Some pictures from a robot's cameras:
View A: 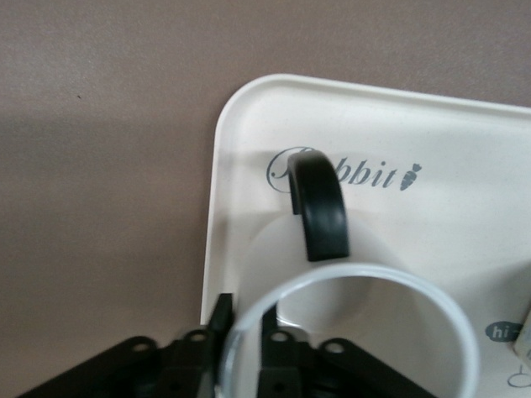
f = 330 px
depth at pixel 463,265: 20.2 centimeters
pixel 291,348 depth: 11.2 centimeters
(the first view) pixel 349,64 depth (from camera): 17.2 centimeters
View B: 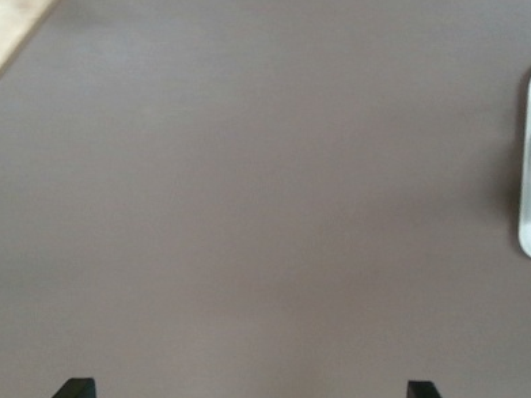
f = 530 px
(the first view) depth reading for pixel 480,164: 18.4 centimeters
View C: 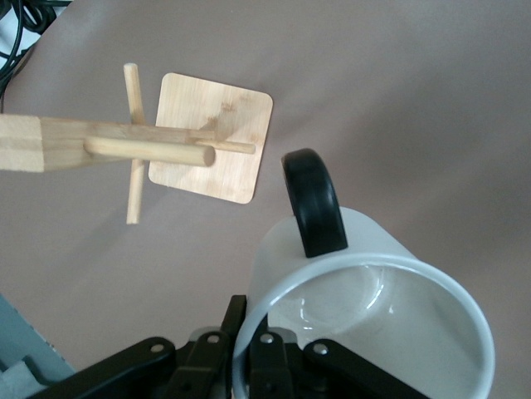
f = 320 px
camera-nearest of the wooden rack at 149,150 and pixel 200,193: The wooden rack at 149,150
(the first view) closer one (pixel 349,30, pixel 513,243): Pixel 349,30
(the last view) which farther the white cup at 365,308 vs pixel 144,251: Pixel 144,251
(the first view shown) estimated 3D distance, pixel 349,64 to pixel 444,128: 6.4 centimeters
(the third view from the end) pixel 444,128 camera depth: 17.8 centimeters
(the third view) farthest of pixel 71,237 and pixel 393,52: Pixel 71,237
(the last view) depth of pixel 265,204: 48.9 centimeters
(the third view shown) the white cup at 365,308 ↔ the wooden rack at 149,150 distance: 15.3 centimeters
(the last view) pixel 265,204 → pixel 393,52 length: 27.5 centimeters
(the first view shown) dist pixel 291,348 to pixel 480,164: 15.3 centimeters
